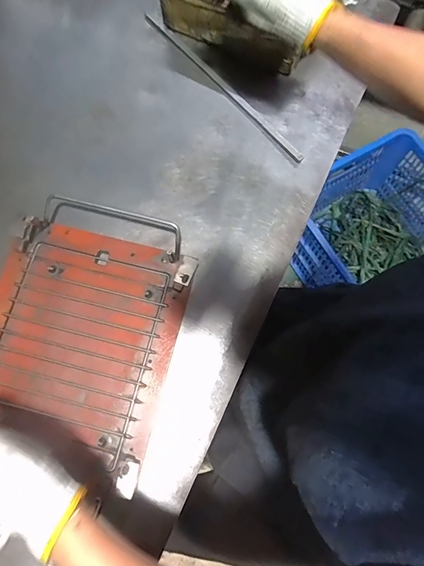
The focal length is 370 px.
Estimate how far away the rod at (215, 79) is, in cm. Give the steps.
Edges: (146, 13), (301, 162)
Physical span ≈ 32.9 cm
Span in the image = sqrt((301 - 146)^2 + (162 - 13)^2) = 215 px
Distance from the camera = focal length * physical span / span in the image = 370 * 32.9 / 215 = 56.6 cm
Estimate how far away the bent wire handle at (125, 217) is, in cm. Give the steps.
Edges: (45, 203), (181, 244)
Physical span ≈ 19.1 cm
Span in the image = sqrt((181 - 45)^2 + (244 - 203)^2) = 142 px
Distance from the camera = focal length * physical span / span in the image = 370 * 19.1 / 142 = 49.8 cm
